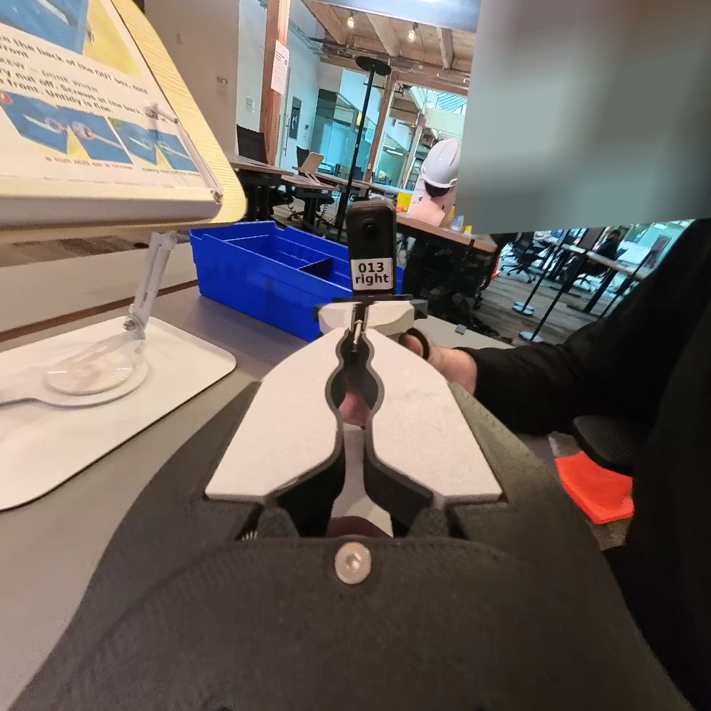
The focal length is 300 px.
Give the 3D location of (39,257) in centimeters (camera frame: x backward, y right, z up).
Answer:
(-181.6, -192.5, 59.4)

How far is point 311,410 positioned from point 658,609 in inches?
10.80

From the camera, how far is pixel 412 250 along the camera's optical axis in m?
1.684

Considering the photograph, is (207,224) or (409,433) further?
(207,224)

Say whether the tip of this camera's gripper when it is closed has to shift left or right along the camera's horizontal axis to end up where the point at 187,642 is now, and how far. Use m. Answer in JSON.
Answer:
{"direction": "left", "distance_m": 0.023}

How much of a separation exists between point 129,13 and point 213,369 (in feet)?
1.119

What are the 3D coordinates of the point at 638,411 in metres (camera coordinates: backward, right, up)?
(-0.332, 0.315, -0.062)

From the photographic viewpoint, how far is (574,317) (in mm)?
4012

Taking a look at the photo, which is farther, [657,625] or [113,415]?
[113,415]

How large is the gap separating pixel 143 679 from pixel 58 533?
0.222 meters

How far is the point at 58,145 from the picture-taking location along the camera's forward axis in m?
0.190

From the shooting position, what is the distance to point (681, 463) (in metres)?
0.208

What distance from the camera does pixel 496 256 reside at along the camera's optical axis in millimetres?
2112

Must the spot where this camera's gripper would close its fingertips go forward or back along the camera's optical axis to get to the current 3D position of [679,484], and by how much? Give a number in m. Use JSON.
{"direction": "forward", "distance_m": 0.061}

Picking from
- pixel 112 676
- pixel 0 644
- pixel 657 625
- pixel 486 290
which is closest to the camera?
pixel 112 676

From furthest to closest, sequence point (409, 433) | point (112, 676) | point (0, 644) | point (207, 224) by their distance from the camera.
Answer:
point (207, 224) > point (0, 644) > point (409, 433) > point (112, 676)

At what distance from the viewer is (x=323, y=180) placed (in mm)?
4038

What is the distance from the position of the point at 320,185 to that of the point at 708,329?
3.634m

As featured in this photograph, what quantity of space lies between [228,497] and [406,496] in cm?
3.8

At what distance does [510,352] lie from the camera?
0.376 m

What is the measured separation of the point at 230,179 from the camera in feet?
1.056

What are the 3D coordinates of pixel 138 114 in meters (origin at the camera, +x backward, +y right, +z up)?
(-0.247, -0.180, 0.200)

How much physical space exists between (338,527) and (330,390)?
0.177m

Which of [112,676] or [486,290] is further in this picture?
[486,290]

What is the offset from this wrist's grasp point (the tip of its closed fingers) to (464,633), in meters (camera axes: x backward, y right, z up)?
(0.101, 0.015, -0.049)

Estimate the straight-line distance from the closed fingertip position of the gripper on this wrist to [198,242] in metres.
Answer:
0.388

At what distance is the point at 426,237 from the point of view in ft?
5.260
